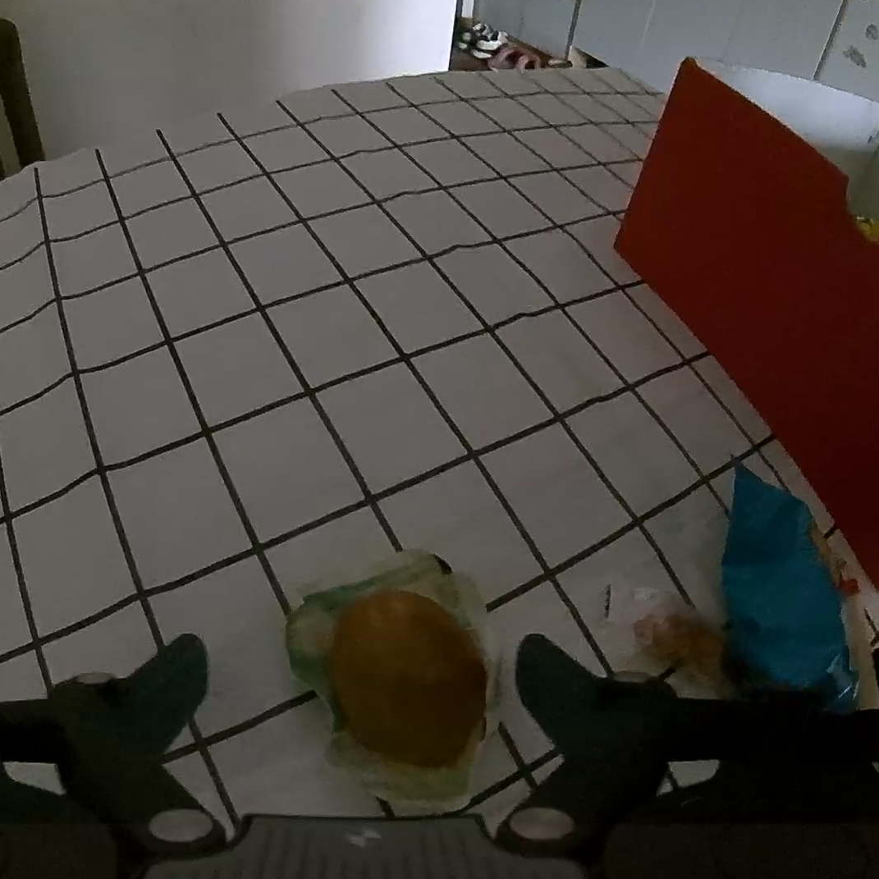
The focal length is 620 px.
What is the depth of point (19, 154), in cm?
64.8
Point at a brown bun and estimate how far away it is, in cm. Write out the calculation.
Location: (407, 667)
Edges: (331, 679), (486, 679)
Span in pixels = 486 − 331 = 155 px
Physical span ≈ 3.7 cm
Depth = focal length × physical span / span in pixels = 620 × 3.7 / 155 = 14.8 cm
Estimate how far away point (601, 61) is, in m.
1.786
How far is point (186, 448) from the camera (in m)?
0.199
